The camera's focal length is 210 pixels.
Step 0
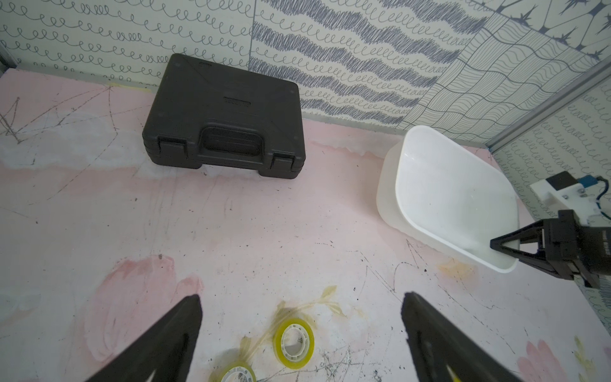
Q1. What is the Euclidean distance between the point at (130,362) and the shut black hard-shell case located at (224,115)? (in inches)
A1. 12.6 inches

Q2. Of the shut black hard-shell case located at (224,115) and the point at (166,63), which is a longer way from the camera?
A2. the point at (166,63)

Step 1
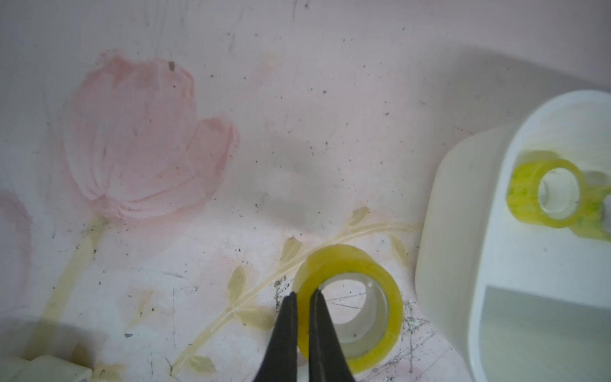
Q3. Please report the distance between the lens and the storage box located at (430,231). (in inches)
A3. 6.0 inches

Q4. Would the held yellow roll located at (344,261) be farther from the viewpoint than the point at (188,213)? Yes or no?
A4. no

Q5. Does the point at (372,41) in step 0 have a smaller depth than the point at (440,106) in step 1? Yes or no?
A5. no

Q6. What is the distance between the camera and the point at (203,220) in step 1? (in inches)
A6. 6.0 inches

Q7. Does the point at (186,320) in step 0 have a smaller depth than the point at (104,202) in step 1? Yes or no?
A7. yes

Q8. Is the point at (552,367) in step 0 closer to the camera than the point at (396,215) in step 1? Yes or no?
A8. no

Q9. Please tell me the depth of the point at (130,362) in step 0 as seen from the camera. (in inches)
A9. 2.4 inches

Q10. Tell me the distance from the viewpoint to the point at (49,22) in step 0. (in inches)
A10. 12.9 inches

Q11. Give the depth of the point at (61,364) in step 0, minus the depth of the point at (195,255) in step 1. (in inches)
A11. 2.1 inches

